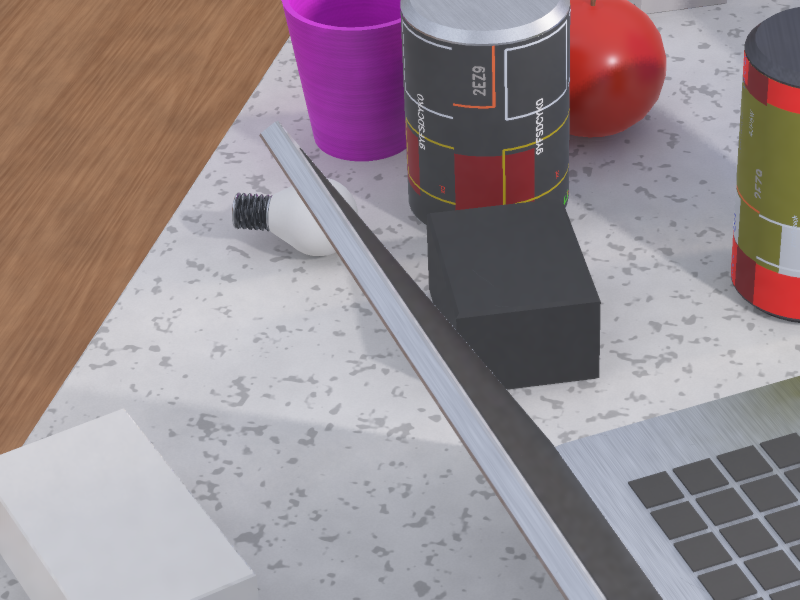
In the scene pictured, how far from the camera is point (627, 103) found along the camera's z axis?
105.0 centimetres

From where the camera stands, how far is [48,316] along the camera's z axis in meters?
2.126

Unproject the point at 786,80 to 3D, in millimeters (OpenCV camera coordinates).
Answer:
(153, -87, 890)

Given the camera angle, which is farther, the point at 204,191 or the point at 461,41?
the point at 204,191

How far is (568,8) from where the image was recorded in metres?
0.970

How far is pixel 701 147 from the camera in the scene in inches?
42.25

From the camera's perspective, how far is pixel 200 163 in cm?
233.4

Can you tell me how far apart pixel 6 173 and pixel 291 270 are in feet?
4.534

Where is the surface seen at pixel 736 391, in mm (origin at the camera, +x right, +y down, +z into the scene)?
(138, 38, 922)

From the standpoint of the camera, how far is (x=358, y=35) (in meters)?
1.022

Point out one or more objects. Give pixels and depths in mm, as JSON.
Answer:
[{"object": "block", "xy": [517, 290], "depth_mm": 913}, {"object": "cup", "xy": [351, 74], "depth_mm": 1038}]

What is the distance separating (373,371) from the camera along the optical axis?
942 mm

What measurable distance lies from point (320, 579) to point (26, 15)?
1.863 meters

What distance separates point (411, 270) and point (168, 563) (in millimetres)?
247

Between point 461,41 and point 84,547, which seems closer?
point 84,547

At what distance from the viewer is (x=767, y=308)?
0.956 meters

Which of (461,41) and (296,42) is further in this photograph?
(296,42)

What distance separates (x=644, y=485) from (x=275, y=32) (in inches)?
68.97
